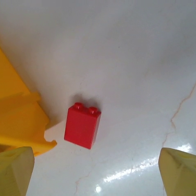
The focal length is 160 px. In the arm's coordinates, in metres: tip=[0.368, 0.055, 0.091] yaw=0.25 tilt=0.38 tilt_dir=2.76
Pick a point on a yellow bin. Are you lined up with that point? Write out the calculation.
Yellow bin: at (1, 102)
Spot straight below the gripper: (119, 114)
Offset right in the picture ≈ -0.098 m
Offset up in the picture ≈ 0.017 m
Picture right, in the arm's axes = (cos(yaw), sin(yaw)) = (cos(0.25), sin(0.25)) = (0.969, 0.247)
Picture up, in the arm's axes = (-sin(yaw), cos(yaw)) = (-0.247, 0.969)
Move = offset right × picture right + offset up × picture up = -0.098 × (0.969, 0.247) + 0.017 × (-0.247, 0.969) = (-0.099, -0.008) m
Target = tip + move = (0.368, 0.055) + (-0.099, -0.008) = (0.269, 0.047) m
Distance to move = √((-0.099)² + (-0.008)²) = 0.099 m
Lined up (within 0.02 m)? 0.099 ≥ 0.02, so no
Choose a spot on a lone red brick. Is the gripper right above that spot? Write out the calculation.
Lone red brick: at (83, 125)
Spot straight below the gripper: (119, 114)
Offset right in the picture ≈ -0.033 m
Offset up in the picture ≈ -0.010 m
Picture right, in the arm's axes = (cos(yaw), sin(yaw)) = (cos(0.25), sin(0.25)) = (0.969, 0.247)
Picture up, in the arm's axes = (-sin(yaw), cos(yaw)) = (-0.247, 0.969)
Move = offset right × picture right + offset up × picture up = -0.033 × (0.969, 0.247) + (-0.010) × (-0.247, 0.969) = (-0.030, -0.018) m
Target = tip + move = (0.368, 0.055) + (-0.030, -0.018) = (0.338, 0.037) m
Distance to move = √((-0.030)² + (-0.018)²) = 0.035 m
Lined up (within 0.02 m)? 0.035 ≥ 0.02, so no
